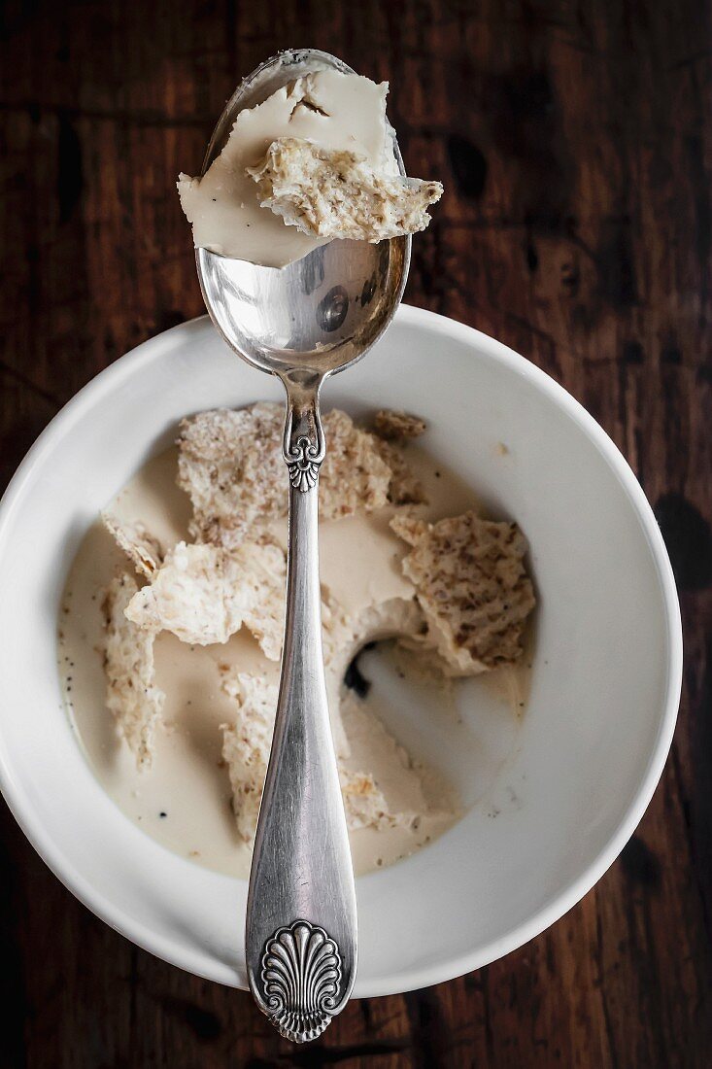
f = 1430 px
Which lies at the greater depth: the surface at [56, 61] or the shell motif on handle? -> surface at [56, 61]
Which lies at the greater depth: the silver spoon or the surface at [134, 241]? -> surface at [134, 241]
Camera-to-spoon bowl at [311, 287] range in centimetres? Just the number. -> 27.4
From where this photo was taken, how far away is the surface at [315, 159] in centimetres? Just the number. -> 25.4
How far away from the viewer does the surface at [188, 832] sit in centimetres? Just the number. -> 29.2
